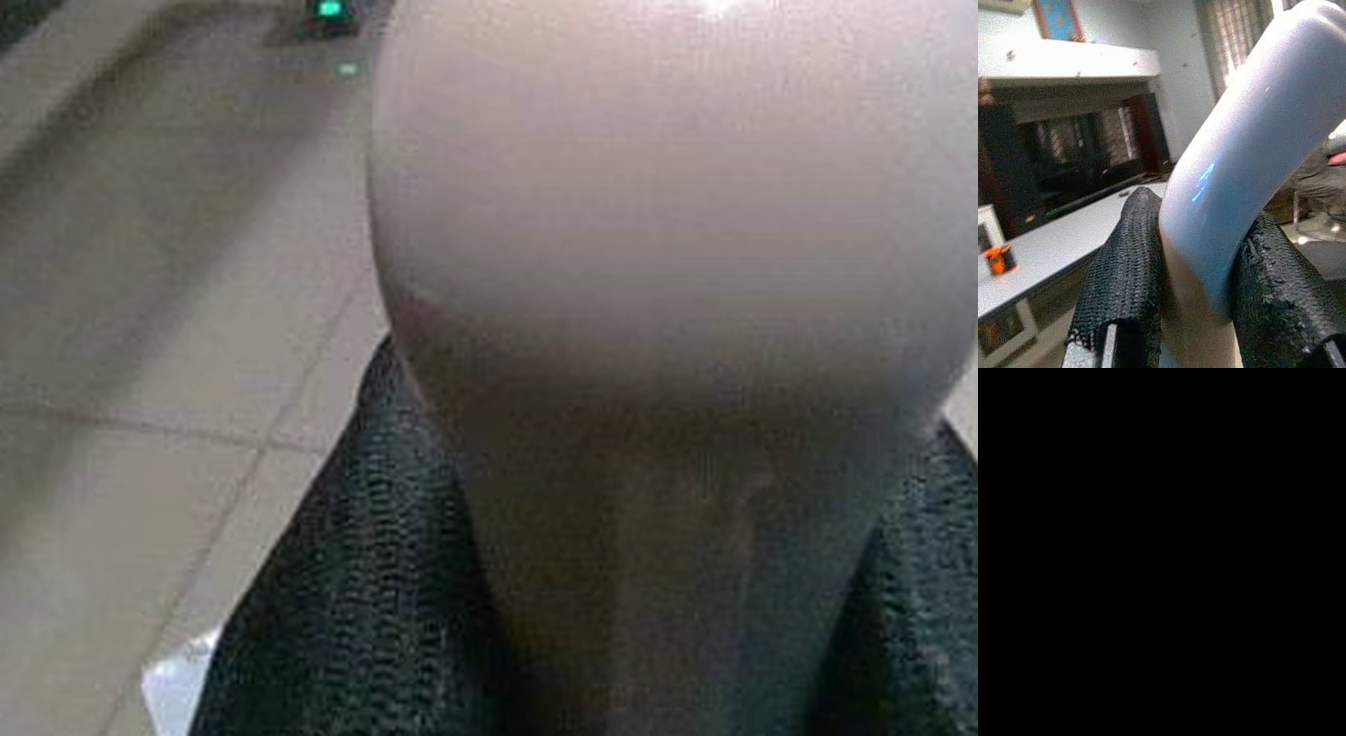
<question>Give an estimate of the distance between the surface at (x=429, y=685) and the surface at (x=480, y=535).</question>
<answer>0.9 centimeters</answer>
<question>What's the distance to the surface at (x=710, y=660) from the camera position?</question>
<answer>6.0 centimeters</answer>
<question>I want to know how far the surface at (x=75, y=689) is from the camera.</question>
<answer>97.9 centimeters</answer>
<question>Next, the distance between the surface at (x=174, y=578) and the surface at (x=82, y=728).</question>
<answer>13.8 centimeters</answer>
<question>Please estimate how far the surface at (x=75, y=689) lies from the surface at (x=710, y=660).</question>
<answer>101.1 centimeters</answer>
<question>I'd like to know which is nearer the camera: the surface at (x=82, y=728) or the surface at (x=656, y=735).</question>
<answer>The surface at (x=656, y=735)</answer>
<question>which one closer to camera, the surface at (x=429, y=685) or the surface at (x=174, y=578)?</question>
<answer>The surface at (x=429, y=685)</answer>
